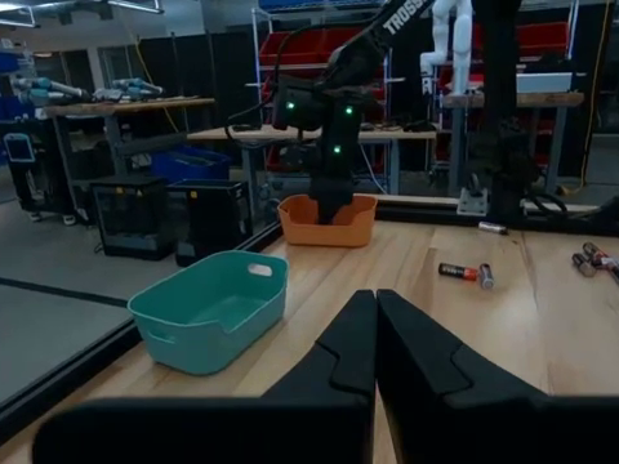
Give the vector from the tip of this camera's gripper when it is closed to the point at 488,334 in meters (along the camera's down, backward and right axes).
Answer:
(0.083, -0.300, 0.163)

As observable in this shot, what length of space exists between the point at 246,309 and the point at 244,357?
0.087m

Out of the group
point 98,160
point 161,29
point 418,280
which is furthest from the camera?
point 161,29

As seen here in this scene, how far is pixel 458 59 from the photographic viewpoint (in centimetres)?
246.6

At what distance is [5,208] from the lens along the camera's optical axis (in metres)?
4.293

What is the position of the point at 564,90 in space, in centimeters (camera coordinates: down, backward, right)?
(-83.8, -237.9, 151.0)

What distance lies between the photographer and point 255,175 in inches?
140.08

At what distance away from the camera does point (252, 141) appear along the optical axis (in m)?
3.006

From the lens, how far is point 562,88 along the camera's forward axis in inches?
93.00

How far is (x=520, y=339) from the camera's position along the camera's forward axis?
0.395 metres

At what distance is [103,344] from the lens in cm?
40.2

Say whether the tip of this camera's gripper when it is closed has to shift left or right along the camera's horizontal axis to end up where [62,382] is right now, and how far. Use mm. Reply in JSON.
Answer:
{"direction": "left", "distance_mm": 224}

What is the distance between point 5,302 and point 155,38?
11.418ft

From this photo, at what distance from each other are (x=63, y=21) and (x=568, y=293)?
577.2 centimetres

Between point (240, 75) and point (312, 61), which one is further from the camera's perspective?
point (240, 75)

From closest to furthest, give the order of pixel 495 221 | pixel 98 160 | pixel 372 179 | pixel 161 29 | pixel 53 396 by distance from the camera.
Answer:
pixel 53 396
pixel 495 221
pixel 372 179
pixel 98 160
pixel 161 29

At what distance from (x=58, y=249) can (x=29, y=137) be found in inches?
43.14

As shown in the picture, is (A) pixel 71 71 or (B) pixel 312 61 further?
(A) pixel 71 71

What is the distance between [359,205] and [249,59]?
388.5 centimetres

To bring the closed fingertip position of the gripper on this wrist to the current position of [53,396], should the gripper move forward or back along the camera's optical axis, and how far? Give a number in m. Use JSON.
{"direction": "forward", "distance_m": 0.245}

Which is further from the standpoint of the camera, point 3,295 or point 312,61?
point 312,61

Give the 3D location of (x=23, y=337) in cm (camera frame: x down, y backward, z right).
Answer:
(49.1, -200.7, -132.9)

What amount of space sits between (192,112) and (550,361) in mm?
4037

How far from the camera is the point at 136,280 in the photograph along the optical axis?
2.558 m

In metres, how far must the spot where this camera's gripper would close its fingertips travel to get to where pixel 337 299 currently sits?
0.392

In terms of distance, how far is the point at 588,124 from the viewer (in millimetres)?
3441

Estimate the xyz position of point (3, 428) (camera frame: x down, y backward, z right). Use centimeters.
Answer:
(14.6, -32.0, -22.7)
